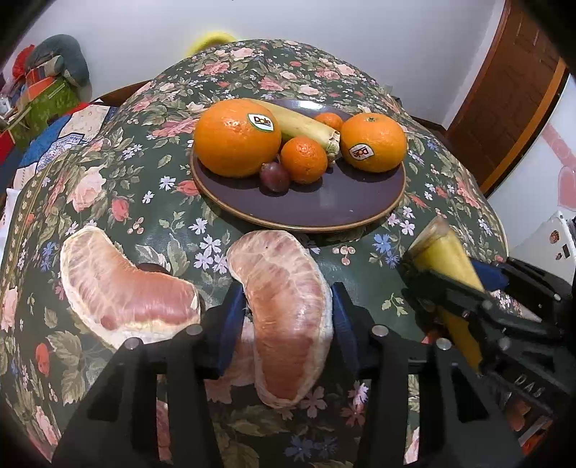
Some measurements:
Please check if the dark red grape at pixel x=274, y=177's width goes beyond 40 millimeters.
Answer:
no
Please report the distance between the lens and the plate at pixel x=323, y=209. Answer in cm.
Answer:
It's roughly 16.0 centimeters from the lens.
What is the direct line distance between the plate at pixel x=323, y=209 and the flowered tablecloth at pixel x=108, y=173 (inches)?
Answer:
Looks like 7.5 inches.
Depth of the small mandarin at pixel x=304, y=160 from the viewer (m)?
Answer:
Depth: 0.153 meters.
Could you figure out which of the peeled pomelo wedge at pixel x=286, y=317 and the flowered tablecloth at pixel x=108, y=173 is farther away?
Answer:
The flowered tablecloth is more distant.
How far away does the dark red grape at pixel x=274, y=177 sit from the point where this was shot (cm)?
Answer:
Roughly 15.3 centimeters from the viewpoint.
